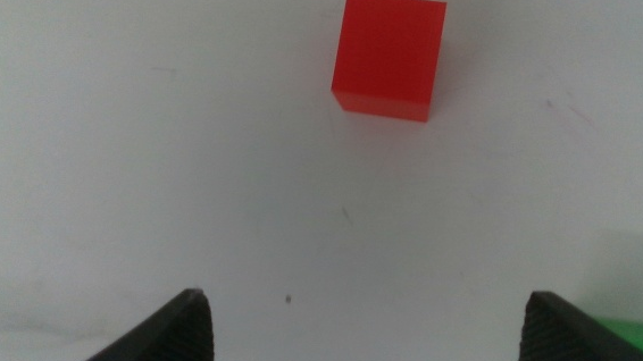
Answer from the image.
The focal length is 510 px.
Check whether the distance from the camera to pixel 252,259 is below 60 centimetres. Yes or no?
yes
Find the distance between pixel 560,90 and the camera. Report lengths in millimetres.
279 millimetres
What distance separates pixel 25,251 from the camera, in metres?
0.315 metres
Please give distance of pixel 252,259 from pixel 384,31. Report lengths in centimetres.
14.5 centimetres
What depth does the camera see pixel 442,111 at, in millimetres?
287 millimetres
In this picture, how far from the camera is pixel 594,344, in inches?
3.5 inches
